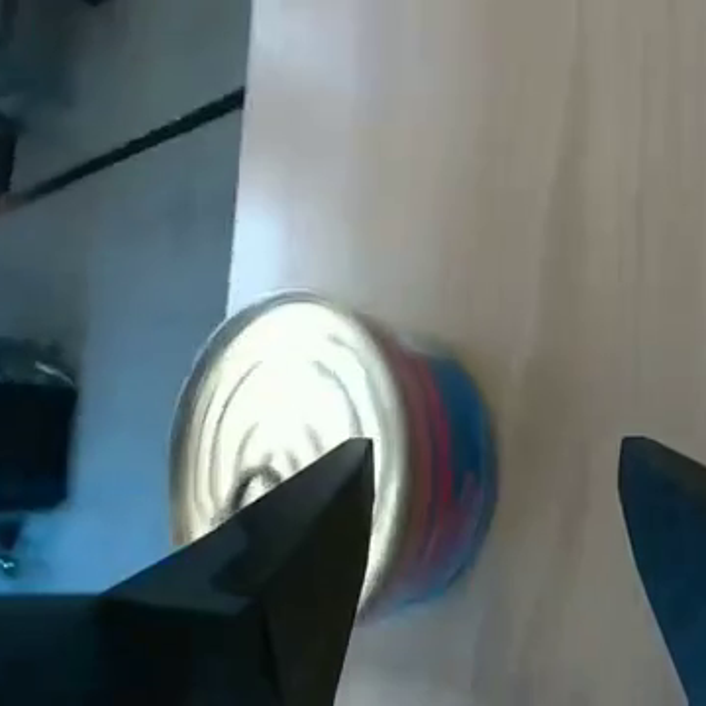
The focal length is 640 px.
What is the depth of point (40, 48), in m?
2.96
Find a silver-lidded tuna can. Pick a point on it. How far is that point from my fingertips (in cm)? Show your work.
Where the fingertips would meet: at (506, 469), depth ≈ 11.0 cm
Silver-lidded tuna can: at (306, 381), depth ≈ 14.7 cm
Ahead = object depth − fingertip depth = 14.7 − 11.0 = 3.7 cm
Right of the fingertips ≈ -4.3 cm
Down from the fingertips ≈ -1.4 cm
Distance = √(ahead² + right² + down²) = √(3.7² + (-4.3)² + (-1.4)²) = 5.8 cm
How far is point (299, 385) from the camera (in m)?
0.15
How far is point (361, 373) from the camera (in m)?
0.14
